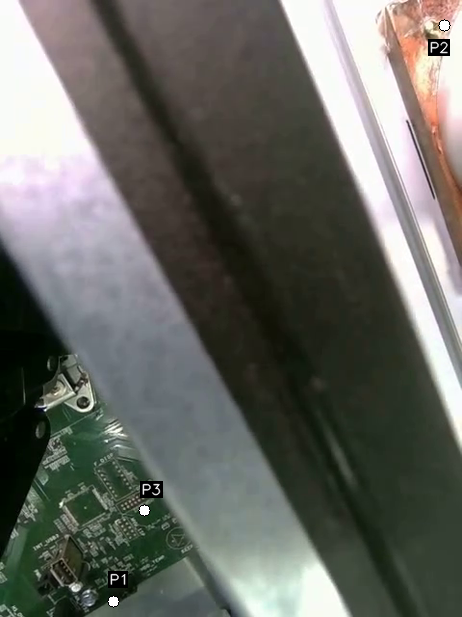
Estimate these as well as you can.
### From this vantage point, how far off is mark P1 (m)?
0.18 metres.

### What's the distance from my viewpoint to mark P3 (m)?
0.18 metres.

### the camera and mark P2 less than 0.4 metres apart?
Yes.

